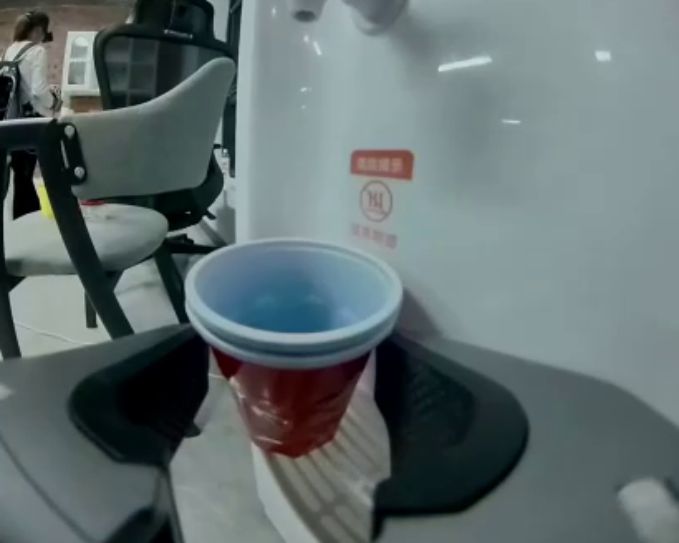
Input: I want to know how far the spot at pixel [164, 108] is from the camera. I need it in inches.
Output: 9.8 in
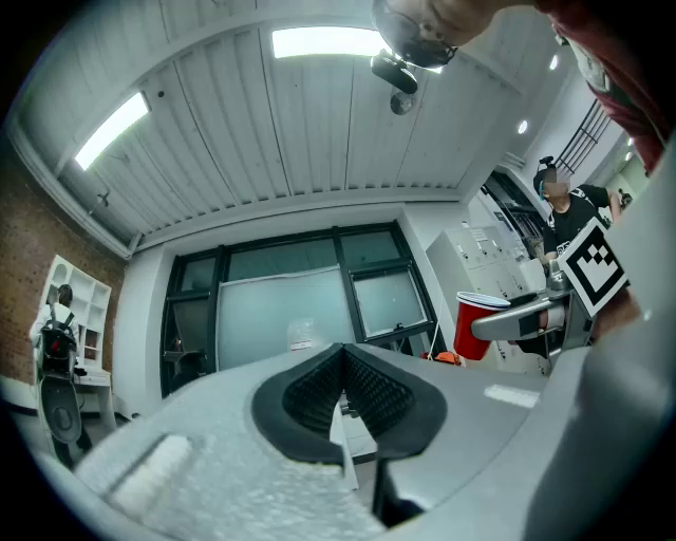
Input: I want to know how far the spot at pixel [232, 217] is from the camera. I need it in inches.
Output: 70.8 in
